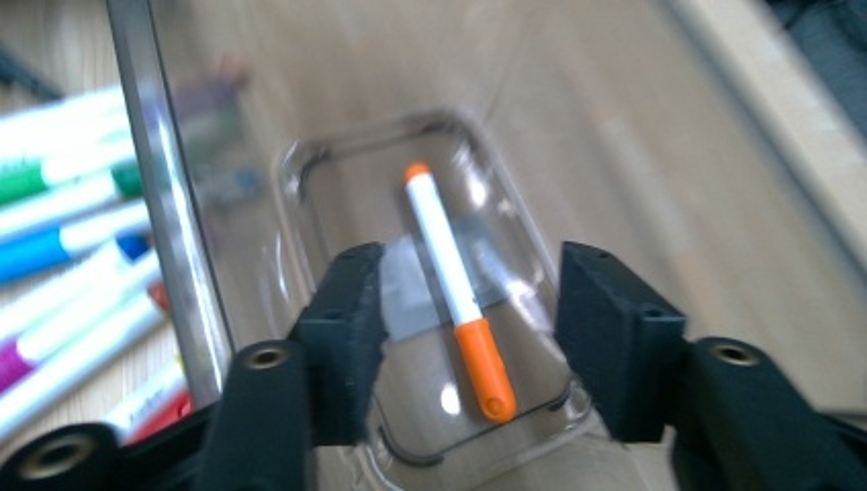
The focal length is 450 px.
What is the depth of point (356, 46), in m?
0.284
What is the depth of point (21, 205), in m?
0.210
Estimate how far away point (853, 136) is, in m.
0.309
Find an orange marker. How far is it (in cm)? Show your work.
Location: (450, 277)
Opposite edges: (418, 165), (503, 421)
Apparent size = sqrt((503 - 418)**2 + (421 - 165)**2) = 270 px
Actual size ~ 14.0 cm
Distance = focal length * actual size / apparent size = 450 * 14.0 / 270 = 23.3 cm
